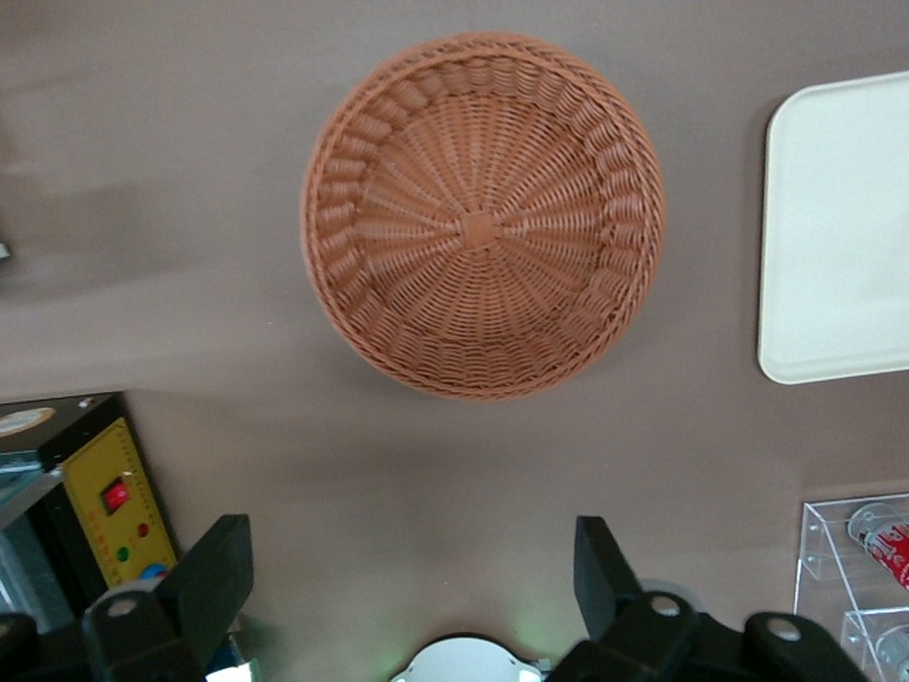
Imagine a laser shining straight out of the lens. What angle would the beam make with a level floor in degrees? 71°
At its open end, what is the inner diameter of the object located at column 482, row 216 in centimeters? 27.5 cm
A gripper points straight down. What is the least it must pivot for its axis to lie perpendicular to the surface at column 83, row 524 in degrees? 89°
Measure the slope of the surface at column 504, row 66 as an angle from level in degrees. 63°
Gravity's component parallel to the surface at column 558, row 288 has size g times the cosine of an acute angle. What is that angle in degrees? 88°
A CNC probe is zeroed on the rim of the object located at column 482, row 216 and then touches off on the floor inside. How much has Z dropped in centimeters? 4.6 cm
